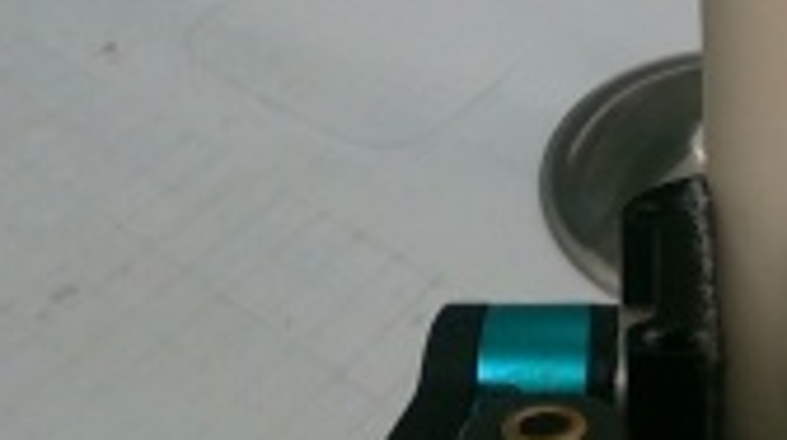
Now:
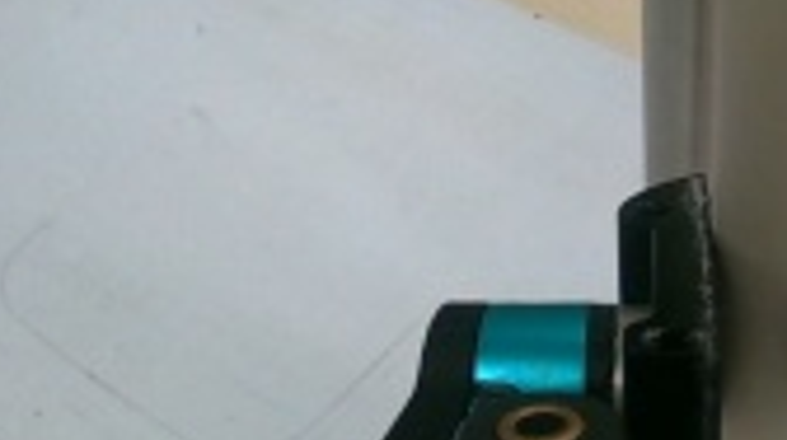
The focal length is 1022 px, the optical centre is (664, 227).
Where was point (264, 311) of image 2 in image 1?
[397, 59]
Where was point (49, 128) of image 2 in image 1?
out of view
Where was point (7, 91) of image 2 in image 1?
out of view
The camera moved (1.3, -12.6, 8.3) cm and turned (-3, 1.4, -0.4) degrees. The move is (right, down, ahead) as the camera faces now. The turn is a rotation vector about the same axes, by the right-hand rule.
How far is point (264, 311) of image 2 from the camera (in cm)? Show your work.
In image 1: (397, 59)
Lens distortion: small
With the camera's turn undone = (397, 59) rotated by (3, -1.4, 0.4) degrees = (369, 0)
Disparity in y = 0 - 311 = -311 px
Pixels from centre = 0 - 227 = -227 px
Depth = (focal length * move down - pixels from centre * move ahead) / disparity = (1022 * (-12.6) - (-227) * 8.3) / (-311) = (-12877.2 - (-1884.1)) / (-311) = -10993.1 / (-311) = 35.3 cm
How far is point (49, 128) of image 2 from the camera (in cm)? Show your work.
In image 1: out of view, so can't triangulate
Depth: about 40.8 cm
